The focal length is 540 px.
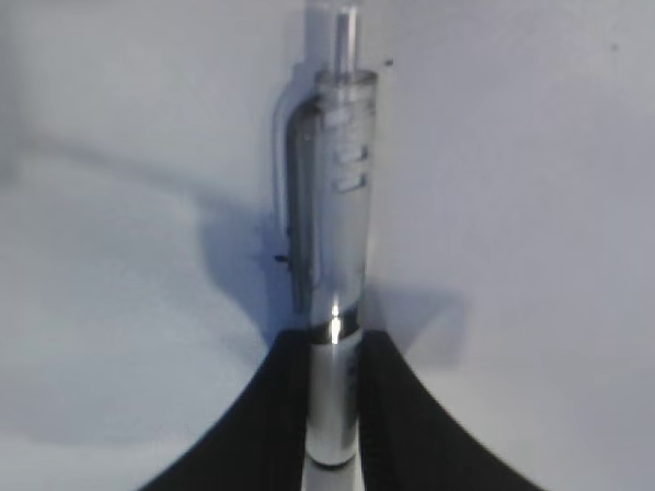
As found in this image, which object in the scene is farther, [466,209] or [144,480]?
[144,480]

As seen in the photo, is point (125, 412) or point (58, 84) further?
point (125, 412)

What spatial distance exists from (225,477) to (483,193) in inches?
2.61

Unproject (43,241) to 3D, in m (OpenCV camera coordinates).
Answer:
(-0.053, -0.001, 0.101)

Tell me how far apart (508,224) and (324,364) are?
0.147 ft

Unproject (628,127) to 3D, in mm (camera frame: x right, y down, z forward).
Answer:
(54, -21, 97)

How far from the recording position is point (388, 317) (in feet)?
0.372

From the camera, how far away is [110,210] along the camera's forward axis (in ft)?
0.325

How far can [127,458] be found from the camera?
127mm

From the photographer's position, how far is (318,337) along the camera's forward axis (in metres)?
0.103

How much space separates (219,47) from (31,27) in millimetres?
30

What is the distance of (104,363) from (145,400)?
0.041ft

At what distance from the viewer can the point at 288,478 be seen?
0.077 m

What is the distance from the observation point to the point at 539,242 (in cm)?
10.7

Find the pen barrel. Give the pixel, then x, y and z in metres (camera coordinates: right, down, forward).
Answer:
[333, 282], at (0.001, 0.007, 0.098)

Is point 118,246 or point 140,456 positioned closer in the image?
point 118,246

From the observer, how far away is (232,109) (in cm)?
9.1

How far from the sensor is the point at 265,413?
0.085 metres
